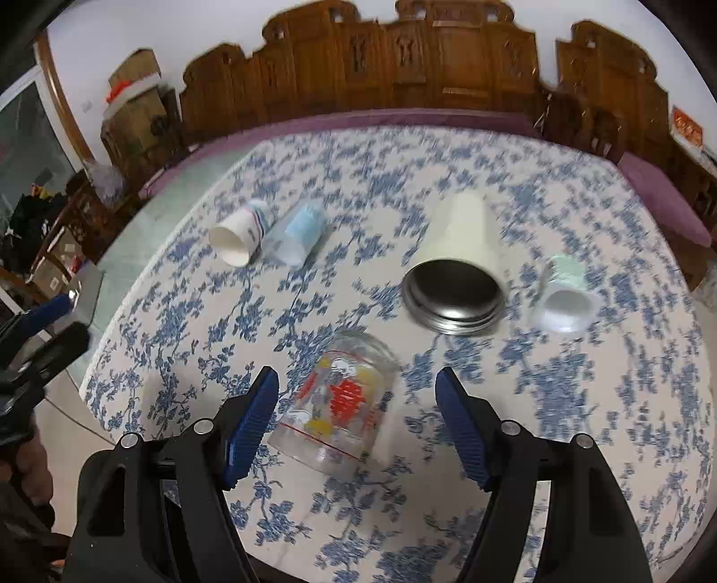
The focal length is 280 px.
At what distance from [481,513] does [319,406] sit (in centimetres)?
15.5

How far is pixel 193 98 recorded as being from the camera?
121.5 cm

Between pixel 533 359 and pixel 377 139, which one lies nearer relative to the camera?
pixel 533 359

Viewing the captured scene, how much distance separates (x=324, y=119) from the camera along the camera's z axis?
1075 millimetres

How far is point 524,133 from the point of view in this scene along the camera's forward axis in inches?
28.90

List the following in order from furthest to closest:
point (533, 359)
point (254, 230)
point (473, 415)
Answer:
point (254, 230), point (533, 359), point (473, 415)

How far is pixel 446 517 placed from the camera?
0.510 ft

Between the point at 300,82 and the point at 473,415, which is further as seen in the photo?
the point at 300,82

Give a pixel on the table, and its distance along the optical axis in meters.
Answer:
(582, 403), 0.177 meters

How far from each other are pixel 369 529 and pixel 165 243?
1.934 feet

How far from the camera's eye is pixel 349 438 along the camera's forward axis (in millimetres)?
165

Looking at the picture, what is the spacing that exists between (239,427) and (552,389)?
0.247m

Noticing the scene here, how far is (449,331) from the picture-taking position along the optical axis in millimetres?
243

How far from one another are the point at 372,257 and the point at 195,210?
0.451 m

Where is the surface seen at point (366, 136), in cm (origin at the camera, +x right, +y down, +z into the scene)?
(2.2, -39.0, 56.8)

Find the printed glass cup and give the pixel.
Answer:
[339, 406]

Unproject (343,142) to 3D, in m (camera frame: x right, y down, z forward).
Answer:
(-0.031, -0.368, 0.562)

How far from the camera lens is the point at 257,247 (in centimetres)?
38.0

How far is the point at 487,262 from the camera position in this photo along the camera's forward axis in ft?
0.604
